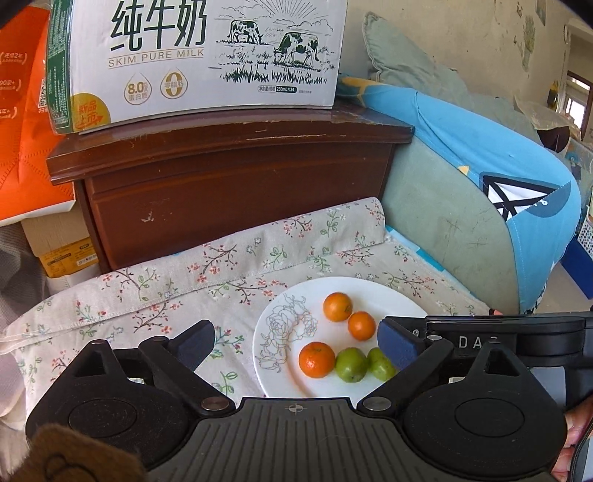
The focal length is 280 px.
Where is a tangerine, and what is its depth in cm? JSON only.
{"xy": [315, 357], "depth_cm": 22.3}
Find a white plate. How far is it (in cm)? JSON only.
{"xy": [293, 322], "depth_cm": 27.5}
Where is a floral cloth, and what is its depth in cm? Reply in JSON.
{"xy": [223, 281], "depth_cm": 31.8}
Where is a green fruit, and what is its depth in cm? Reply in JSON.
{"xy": [351, 360], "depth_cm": 22.2}
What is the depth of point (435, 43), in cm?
70.1
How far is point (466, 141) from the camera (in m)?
0.32
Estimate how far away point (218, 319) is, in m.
0.28
